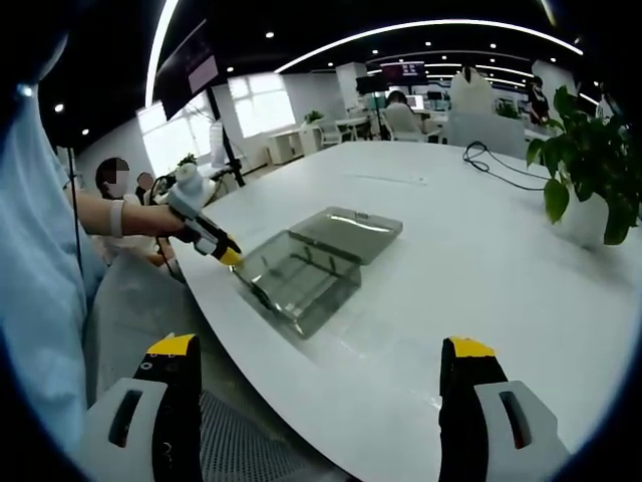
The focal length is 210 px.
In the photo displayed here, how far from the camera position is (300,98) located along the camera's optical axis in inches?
184.67

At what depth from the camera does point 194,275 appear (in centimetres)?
39.5

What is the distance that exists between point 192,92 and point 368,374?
46.28 inches

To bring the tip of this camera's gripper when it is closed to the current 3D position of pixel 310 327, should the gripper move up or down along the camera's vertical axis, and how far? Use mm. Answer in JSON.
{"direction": "down", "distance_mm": 32}

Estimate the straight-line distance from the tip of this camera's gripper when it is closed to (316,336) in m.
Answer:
0.116

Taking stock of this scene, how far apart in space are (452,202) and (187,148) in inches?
197.50

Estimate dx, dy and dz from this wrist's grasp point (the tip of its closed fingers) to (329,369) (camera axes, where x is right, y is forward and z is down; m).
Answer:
(0.004, 0.070, 0.066)

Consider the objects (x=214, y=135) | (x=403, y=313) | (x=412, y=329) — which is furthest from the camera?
(x=214, y=135)

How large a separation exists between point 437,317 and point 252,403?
23.3cm

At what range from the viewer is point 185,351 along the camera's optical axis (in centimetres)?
7.6

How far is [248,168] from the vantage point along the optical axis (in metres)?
4.612

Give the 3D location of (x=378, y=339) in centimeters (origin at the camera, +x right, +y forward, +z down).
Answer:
(6.2, 21.1, 10.3)

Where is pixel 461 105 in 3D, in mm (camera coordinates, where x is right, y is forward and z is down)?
(1363, 1392, -1363)

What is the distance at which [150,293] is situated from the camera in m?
0.253

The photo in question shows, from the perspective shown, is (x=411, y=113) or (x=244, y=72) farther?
(x=244, y=72)

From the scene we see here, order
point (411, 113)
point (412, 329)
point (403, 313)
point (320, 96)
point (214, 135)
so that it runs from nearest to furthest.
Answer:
point (412, 329)
point (403, 313)
point (214, 135)
point (411, 113)
point (320, 96)

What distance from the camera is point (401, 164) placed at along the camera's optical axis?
68.0 centimetres

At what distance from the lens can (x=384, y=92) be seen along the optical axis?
2930 millimetres

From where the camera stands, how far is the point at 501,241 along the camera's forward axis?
0.271 meters

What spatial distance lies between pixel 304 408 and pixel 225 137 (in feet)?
3.721

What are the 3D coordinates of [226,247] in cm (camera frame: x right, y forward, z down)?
(-16.3, 33.6, 0.3)

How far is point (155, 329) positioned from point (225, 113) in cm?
516.3

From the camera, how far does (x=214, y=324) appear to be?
0.274 metres

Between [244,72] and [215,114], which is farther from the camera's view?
[244,72]

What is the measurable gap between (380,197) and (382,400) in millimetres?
435

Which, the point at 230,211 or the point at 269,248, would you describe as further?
the point at 230,211

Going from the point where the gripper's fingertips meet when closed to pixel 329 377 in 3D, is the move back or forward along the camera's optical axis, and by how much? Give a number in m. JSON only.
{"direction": "forward", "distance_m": 0.062}
